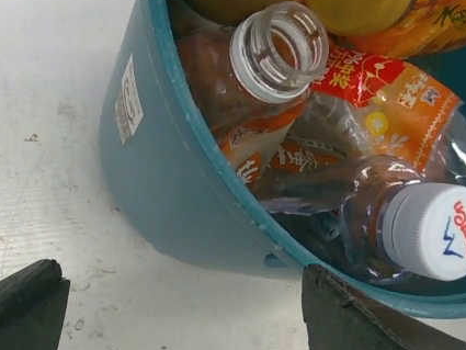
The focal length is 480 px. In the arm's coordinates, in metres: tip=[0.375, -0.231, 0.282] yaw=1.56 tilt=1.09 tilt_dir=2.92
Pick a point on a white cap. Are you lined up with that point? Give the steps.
White cap: at (436, 216)
Going straight down, the gripper lands at: (76, 285)
Error right in the picture: about 0.075 m
Error up in the picture: about 0.018 m
Picture right, in the arm's axes = (cos(yaw), sin(yaw)) = (cos(1.56), sin(1.56)) = (0.011, 1.000)
Picture up, in the arm's axes = (-sin(yaw), cos(yaw)) = (-1.000, 0.011)
Move = error right * picture right + error up * picture up = 0.075 * (0.011, 1.000) + 0.018 * (-1.000, 0.011) = (-0.017, 0.075) m
Goal = tip + move = (0.375, -0.231) + (-0.017, 0.075) = (0.358, -0.156) m
Length of the move = sqrt((-0.017)^2 + 0.075^2) = 0.077 m
Lined up (within 0.02 m)? 0.077 >= 0.02, so no
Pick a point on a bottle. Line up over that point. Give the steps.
Bottle: at (407, 2)
Going straight down, the gripper lands at: (76, 285)
Error right in the picture: about 0.085 m
Error up in the picture: about 0.103 m
Picture right, in the arm's axes = (cos(yaw), sin(yaw)) = (cos(1.56), sin(1.56)) = (0.011, 1.000)
Picture up, in the arm's axes = (-sin(yaw), cos(yaw)) = (-1.000, 0.011)
Move = error right * picture right + error up * picture up = 0.085 * (0.011, 1.000) + 0.103 * (-1.000, 0.011) = (-0.102, 0.086) m
Goal = tip + move = (0.375, -0.231) + (-0.102, 0.086) = (0.273, -0.145) m
Length of the move = sqrt((-0.102)^2 + 0.086^2) = 0.133 m
Lined up to begin with (within 0.02 m)? 0.133 >= 0.02, so no
